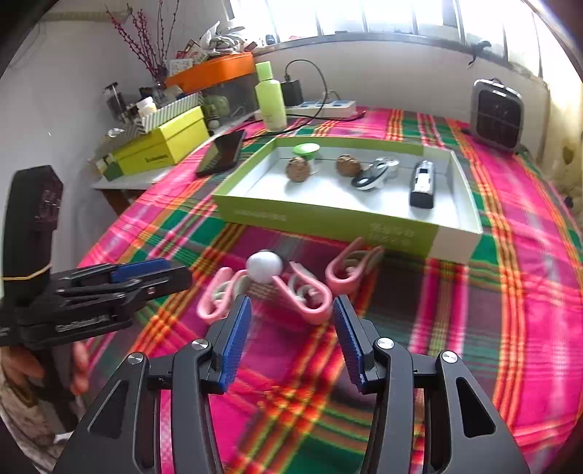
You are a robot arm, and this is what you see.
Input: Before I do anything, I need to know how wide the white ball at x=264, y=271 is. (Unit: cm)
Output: 2.7 cm
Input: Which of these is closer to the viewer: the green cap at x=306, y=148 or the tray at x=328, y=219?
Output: the tray
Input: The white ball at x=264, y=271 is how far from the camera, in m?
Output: 0.158 m
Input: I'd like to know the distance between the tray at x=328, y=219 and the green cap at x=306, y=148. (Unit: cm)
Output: 12.7 cm
